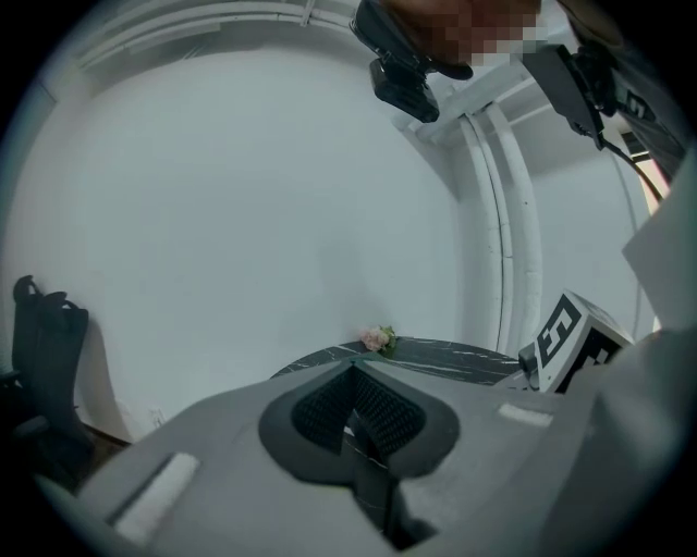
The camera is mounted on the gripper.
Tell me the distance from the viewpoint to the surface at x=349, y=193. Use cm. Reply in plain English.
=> I'd estimate 67.1 centimetres.
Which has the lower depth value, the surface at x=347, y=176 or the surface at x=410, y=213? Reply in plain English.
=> The surface at x=347, y=176 is nearer.
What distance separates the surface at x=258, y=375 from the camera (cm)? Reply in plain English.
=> Somewhere near 53.2 centimetres.
